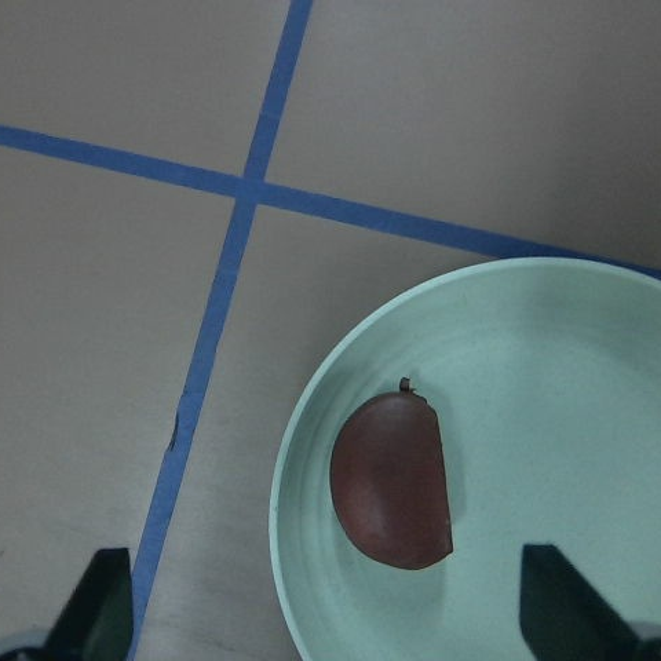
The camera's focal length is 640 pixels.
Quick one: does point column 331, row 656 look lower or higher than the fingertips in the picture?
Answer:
lower
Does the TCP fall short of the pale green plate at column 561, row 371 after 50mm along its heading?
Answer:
yes
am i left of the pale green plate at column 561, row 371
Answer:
yes
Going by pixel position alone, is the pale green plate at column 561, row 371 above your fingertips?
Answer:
yes
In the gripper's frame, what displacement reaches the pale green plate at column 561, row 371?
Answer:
right 102mm, up 32mm and forward 95mm
